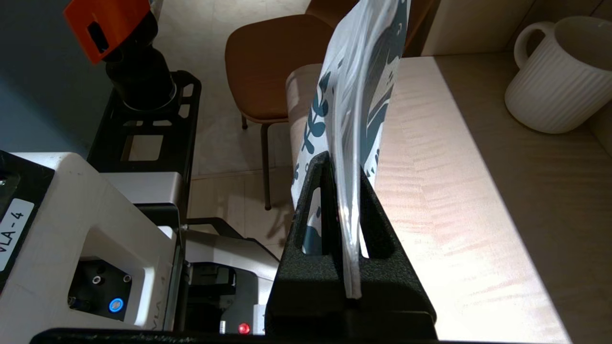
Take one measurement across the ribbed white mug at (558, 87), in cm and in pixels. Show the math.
True span ≈ 12.4 cm
Edge pixels: (558, 21), (558, 133)
Span in pixels = 133 - 21 = 112 px
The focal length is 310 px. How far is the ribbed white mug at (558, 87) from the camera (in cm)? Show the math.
Distance from the camera = focal length × true span / span in pixels = 310 × 12.4 / 112 = 34.3 cm
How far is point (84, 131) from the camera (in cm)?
103.5
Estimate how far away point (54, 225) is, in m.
0.199
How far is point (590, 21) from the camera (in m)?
0.334
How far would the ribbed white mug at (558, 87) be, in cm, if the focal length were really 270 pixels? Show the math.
Distance from the camera = focal length × true span / span in pixels = 270 × 12.4 / 112 = 29.9 cm
